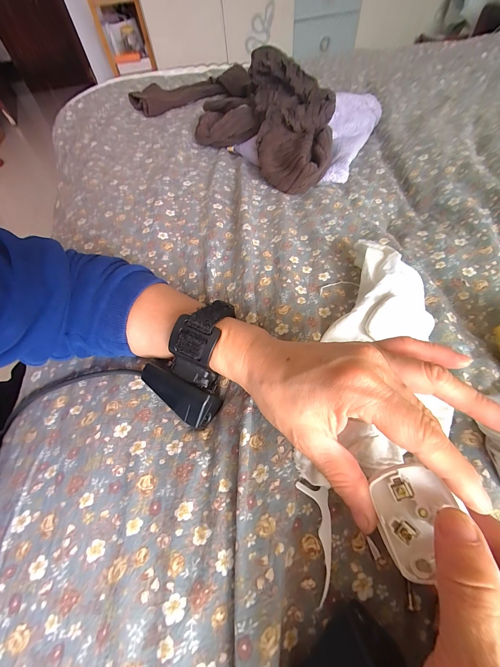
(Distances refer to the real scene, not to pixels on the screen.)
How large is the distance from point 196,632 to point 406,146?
60.8 cm

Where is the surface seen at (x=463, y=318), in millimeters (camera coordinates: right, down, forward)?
(218, -16, 271)

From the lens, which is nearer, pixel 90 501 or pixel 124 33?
pixel 90 501

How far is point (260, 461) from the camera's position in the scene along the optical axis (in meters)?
0.195

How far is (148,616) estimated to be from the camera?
0.496 ft

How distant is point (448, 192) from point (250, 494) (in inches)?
16.82

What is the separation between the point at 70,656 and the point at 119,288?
0.238 m

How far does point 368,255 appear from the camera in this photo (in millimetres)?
268

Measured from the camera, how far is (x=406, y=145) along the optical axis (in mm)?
424

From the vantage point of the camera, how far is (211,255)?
31.5 cm

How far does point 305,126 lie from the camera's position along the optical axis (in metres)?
0.395

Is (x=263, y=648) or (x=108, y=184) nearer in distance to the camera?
(x=263, y=648)

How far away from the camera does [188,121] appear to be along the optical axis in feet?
1.748

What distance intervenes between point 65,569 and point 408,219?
19.46 inches

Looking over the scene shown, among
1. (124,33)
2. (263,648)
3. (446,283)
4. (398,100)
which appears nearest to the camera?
(263,648)

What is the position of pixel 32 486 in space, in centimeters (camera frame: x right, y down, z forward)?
(-16.5, 11.6, 20.1)

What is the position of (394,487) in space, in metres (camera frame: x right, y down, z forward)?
(0.081, 0.086, 0.148)

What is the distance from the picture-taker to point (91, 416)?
22.9cm

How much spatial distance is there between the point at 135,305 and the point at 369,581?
0.255 metres

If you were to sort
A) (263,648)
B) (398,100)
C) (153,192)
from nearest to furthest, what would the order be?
(263,648)
(153,192)
(398,100)

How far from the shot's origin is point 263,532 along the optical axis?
0.554 ft

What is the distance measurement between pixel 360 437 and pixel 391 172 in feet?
1.400
